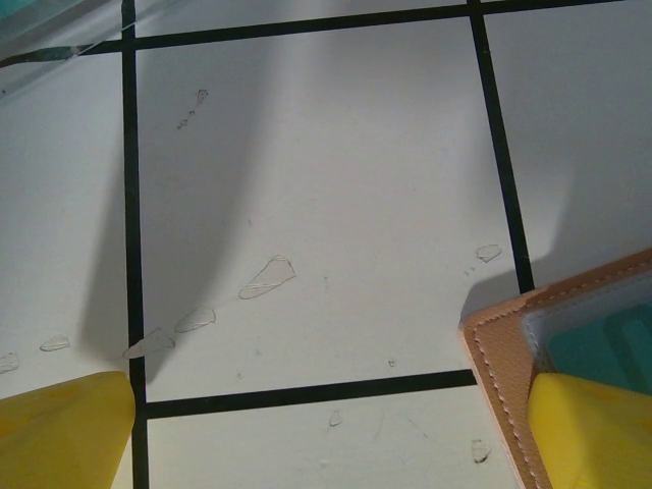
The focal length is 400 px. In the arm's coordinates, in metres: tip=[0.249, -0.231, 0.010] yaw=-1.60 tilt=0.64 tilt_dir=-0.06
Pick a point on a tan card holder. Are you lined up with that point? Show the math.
Tan card holder: at (492, 333)
Going straight down, the gripper lands at: (329, 389)
Gap right in the image ≈ 0.041 m
Gap up in the image ≈ 0.013 m
Image right, in the arm's axes = (cos(yaw), sin(yaw)) = (cos(-1.60), sin(-1.60)) = (-0.029, -1.000)
Image up, in the arm's axes = (-sin(yaw), cos(yaw)) = (1.000, -0.029)
Move = gap right × image right + gap up × image up = 0.041 × (-0.029, -1.000) + 0.013 × (1.000, -0.029) = (0.012, -0.041) m
Target = tip + move = (0.249, -0.231) + (0.012, -0.041) = (0.261, -0.272) m
Length of the move = √(0.012² + (-0.041)²) = 0.043 m
Lined up (within 0.02 m)? 0.043 ≥ 0.02, so no
